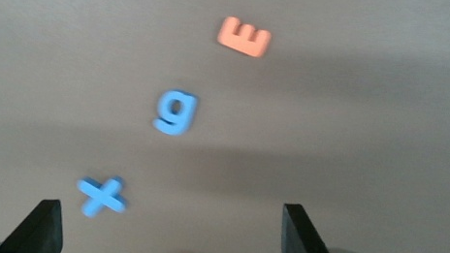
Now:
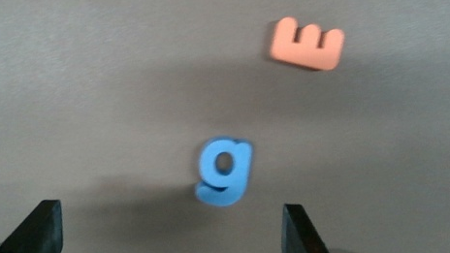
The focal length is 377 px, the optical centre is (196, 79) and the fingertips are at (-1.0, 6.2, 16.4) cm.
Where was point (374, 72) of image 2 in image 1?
[289, 63]
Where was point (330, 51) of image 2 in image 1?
[259, 44]
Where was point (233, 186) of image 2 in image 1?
[181, 123]
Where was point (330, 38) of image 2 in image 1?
[260, 35]
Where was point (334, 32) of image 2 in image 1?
[263, 32]
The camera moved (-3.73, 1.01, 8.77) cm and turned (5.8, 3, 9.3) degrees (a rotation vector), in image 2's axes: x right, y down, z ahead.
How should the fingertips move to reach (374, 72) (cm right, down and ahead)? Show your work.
Match in image 1: (289, 63)
Lens distortion: small
Corrected for the turn = (289, 63) rotated by (-5.8, -3, -9.3) degrees = (268, 88)
Disparity in x = 268 - 374 = -106 px
Pixels from centre = 268 - 196 = 72 px
Depth = (focal length * move right - pixels from centre * move ahead) / disparity = (377 * (-3.73) - 72 * 8.77) / (-106) = (-1406.21 - 631.44) / (-106) = -2037.65 / (-106) = 19.2 cm
Right of the camera = (x - centre x) * depth / focal length = (374 - 196) * 19.2 / 377 = 9.1 cm
Down from the camera = (y - centre y) * depth / focal length = (72 - 79) * 19.2 / 377 = -0.4 cm
From the fingertips = (right, down, depth) - fingertips = (9.1, -0.4, 19.2) - (-1.0, 6.2, 16.4) = (10.1, -6.6, 2.8) cm
If I closed now, would that point be between the fingertips? no
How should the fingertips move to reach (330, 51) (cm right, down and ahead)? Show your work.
Match in image 1: (259, 44)
Lens distortion: small
Corrected for the turn = (259, 44) rotated by (-5.8, -3, -9.3) degrees = (235, 74)
Disparity in x = 235 - 330 = -95 px
Pixels from centre = 235 - 196 = 39 px
Depth = (focal length * move right - pixels from centre * move ahead) / disparity = (377 * (-3.73) - 39 * 8.77) / (-95) = (-1406.21 - 342.03) / (-95) = -1748.24 / (-95) = 18.4 cm
Right of the camera = (x - centre x) * depth / focal length = (330 - 196) * 18.4 / 377 = 6.5 cm
Down from the camera = (y - centre y) * depth / focal length = (51 - 79) * 18.4 / 377 = -1.4 cm
From the fingertips = (right, down, depth) - fingertips = (6.5, -1.4, 18.4) - (-1.0, 6.2, 16.4) = (7.5, -7.6, 2.0) cm
If I closed now, would that point be between the fingertips? no
